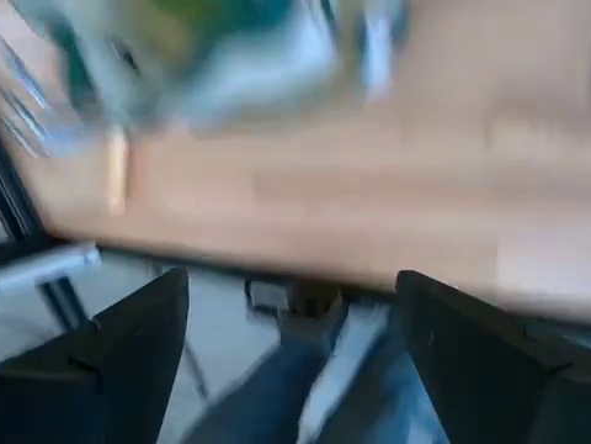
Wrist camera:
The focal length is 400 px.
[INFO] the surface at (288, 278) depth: 14.5 inches
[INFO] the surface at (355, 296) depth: 13.3 inches
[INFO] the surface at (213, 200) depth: 14.2 inches
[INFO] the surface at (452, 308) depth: 3.3 inches
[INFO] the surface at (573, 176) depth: 9.1 inches
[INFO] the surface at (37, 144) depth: 17.5 inches
